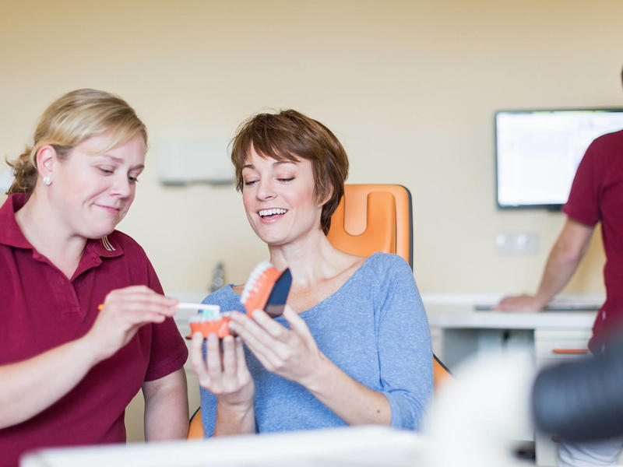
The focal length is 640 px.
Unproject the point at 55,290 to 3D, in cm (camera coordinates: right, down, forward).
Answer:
(-49, 11, 125)

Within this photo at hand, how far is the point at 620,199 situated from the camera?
1977 millimetres

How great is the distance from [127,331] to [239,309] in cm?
51

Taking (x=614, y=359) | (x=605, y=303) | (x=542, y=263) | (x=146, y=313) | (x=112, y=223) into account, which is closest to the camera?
(x=614, y=359)

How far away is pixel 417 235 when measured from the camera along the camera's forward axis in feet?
9.60

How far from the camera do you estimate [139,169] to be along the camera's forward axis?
1354 millimetres

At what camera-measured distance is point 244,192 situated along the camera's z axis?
159 cm

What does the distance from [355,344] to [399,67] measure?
1.85 m

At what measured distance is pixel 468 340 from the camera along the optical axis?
2811 millimetres

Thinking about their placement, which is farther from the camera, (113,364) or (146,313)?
(113,364)

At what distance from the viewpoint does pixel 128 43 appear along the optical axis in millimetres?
3092

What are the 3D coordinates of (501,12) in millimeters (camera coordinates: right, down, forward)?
(852, -987, 2885)

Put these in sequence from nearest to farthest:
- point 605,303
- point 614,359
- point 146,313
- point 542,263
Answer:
point 614,359, point 146,313, point 605,303, point 542,263

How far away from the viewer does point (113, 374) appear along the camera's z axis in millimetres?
1297

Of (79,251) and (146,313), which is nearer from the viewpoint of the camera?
(146,313)

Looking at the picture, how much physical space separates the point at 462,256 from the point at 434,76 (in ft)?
2.71

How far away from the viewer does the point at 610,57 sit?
9.30 feet

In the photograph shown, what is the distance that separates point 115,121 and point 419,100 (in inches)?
75.6

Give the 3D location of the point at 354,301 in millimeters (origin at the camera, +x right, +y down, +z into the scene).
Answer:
(99, 156, 1474)

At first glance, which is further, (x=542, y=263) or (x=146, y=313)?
(x=542, y=263)

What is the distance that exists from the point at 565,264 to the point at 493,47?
1.14m

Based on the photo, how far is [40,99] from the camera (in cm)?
315

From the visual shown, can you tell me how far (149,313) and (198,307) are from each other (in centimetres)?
11
